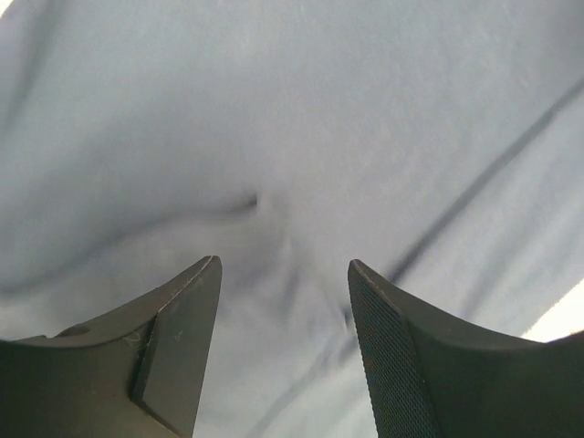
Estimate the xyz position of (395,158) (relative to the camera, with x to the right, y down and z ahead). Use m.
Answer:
(0.064, -0.037, 0.206)

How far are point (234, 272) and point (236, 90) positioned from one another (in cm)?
9.5

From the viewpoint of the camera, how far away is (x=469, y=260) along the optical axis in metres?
0.24

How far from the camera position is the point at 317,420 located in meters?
0.24

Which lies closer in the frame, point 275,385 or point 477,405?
point 477,405

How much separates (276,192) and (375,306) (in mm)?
104

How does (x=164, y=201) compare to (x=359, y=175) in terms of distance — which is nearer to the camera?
(x=164, y=201)

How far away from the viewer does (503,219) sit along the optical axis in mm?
237

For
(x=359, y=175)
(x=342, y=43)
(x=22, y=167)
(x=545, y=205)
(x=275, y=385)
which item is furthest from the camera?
(x=545, y=205)

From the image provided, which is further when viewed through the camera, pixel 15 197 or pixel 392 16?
pixel 392 16

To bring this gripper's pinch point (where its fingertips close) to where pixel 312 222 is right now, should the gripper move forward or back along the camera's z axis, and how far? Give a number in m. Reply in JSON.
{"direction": "forward", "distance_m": 0.053}

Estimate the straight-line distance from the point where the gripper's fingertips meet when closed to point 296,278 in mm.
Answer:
62

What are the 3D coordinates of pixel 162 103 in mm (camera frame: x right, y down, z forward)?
(-58, -56, 169)

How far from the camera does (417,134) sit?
0.21m

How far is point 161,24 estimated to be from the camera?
0.16m

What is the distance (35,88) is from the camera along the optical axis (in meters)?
0.15

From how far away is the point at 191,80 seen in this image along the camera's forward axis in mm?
169

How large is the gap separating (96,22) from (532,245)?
11.54 inches

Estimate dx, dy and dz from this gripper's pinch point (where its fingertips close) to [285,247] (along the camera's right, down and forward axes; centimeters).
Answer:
(0.2, -0.4, 5.3)

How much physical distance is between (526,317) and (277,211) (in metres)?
0.21

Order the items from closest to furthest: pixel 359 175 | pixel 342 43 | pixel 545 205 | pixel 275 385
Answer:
1. pixel 342 43
2. pixel 359 175
3. pixel 275 385
4. pixel 545 205

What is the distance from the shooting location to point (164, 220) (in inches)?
7.17

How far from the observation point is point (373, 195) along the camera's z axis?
209mm

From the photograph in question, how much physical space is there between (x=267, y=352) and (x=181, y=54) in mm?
169

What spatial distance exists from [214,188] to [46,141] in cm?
7.8

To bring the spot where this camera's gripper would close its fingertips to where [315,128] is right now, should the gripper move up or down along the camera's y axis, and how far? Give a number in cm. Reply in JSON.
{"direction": "up", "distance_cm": 6.8}

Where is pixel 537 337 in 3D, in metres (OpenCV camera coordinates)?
(0.195, 0.089, 0.274)
